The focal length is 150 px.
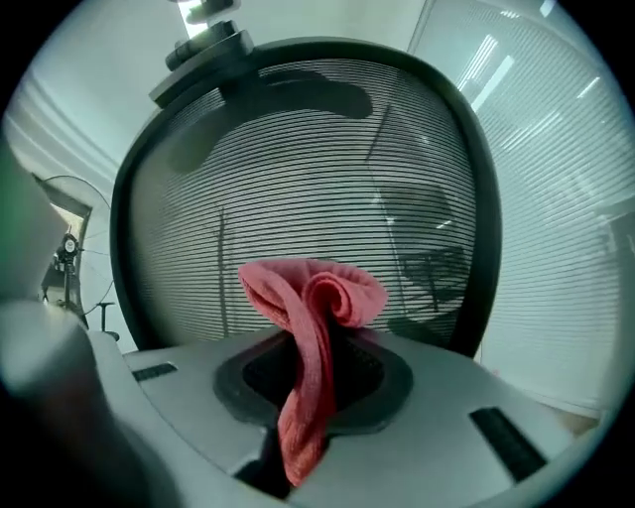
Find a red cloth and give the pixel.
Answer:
(316, 299)

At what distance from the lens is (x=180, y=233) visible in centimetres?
158.2

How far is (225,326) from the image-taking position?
1403 mm
